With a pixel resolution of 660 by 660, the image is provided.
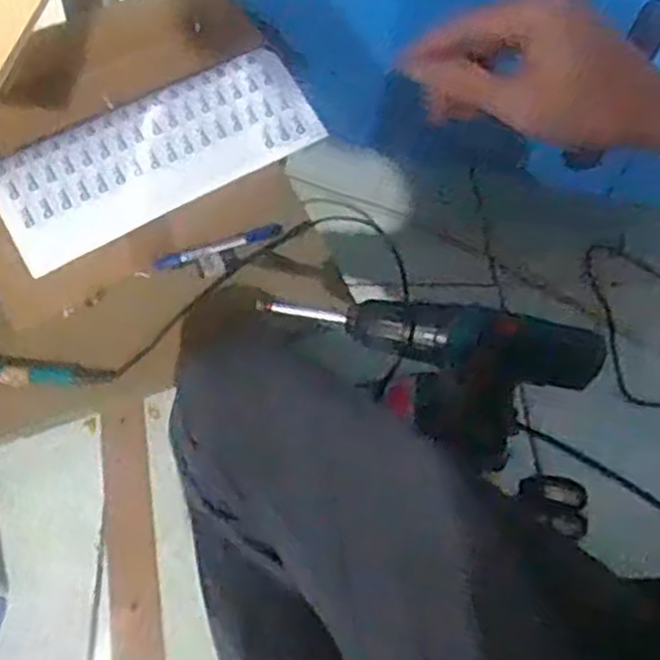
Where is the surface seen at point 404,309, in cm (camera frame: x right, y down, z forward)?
(5.4, -1.7, 61.9)

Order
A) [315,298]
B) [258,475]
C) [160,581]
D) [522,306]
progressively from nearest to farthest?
[258,475], [160,581], [315,298], [522,306]

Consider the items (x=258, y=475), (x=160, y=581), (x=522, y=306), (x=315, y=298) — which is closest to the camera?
(x=258, y=475)

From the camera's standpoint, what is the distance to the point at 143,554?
687 millimetres

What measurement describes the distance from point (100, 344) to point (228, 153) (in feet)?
0.769

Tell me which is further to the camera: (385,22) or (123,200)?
(385,22)

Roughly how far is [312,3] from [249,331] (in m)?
0.301

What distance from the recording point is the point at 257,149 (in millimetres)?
611

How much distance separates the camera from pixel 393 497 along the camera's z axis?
22.08 inches

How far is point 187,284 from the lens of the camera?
746mm

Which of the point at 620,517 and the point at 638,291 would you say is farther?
the point at 638,291

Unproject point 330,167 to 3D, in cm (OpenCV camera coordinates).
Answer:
(-0.2, -18.5, 88.1)

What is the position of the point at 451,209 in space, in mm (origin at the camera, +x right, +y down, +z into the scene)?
(134, -139, 912)

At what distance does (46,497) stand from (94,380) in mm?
127

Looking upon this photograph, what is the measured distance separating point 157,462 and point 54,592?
138 mm

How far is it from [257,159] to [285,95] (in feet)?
0.205

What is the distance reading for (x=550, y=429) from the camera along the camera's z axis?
0.805 m

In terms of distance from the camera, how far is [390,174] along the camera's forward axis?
881 mm

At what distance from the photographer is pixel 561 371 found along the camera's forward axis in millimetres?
612

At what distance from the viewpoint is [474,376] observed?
620mm

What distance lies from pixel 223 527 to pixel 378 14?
45.0cm

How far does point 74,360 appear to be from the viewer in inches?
28.03
